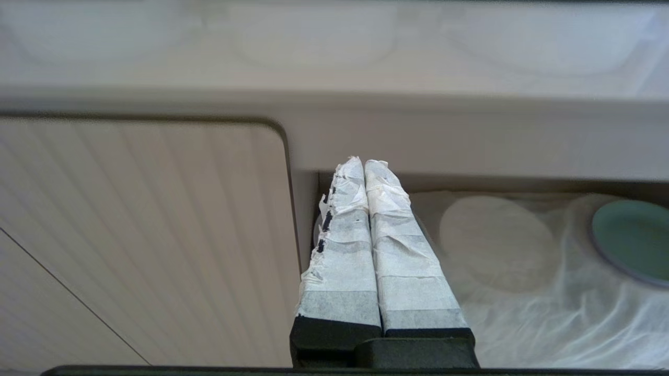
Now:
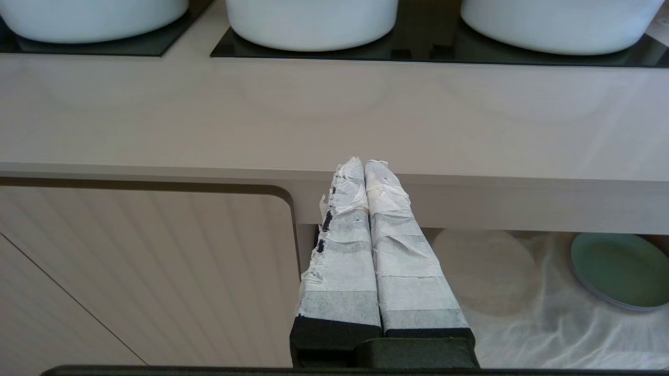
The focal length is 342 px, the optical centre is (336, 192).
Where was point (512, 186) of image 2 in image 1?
[544, 115]
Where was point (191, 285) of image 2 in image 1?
[179, 250]
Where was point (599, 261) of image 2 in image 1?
[623, 236]
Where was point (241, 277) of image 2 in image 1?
[234, 238]
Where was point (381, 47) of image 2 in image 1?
out of view
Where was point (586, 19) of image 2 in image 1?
out of view
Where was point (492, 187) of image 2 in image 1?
[521, 117]
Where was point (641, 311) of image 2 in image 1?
out of view
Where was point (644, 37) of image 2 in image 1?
out of view
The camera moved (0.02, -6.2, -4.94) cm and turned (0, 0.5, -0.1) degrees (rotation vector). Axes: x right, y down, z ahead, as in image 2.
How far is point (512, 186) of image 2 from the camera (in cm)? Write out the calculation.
In image 1: (544, 115)
Lens distortion: small
Corrected for the turn = (544, 115) rotated by (0, -0.5, 0.1) degrees = (540, 116)
Parallax in y = 116 - 186 = -70 px
Pixels from centre = 116 - 192 = -76 px
Depth = (focal length * move down - pixels from centre * move ahead) / parallax = (342 * (-6.2) - (-76) * (-4.94)) / (-70) = (-2120.4 - 375.44) / (-70) = -2495.84 / (-70) = 35.7 cm
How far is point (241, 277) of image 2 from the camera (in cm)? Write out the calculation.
In image 1: (234, 238)
Lens distortion: small
Corrected for the turn = (234, 238) rotated by (0, -0.5, 0.1) degrees = (231, 238)
Parallax in y = 238 - 277 = -39 px
Pixels from centre = 238 - 192 = 46 px
Depth = (focal length * move down - pixels from centre * move ahead) / parallax = (342 * (-6.2) - 46 * (-4.94)) / (-39) = (-2120.4 - (-227.24)) / (-39) = -1893.16 / (-39) = 48.5 cm
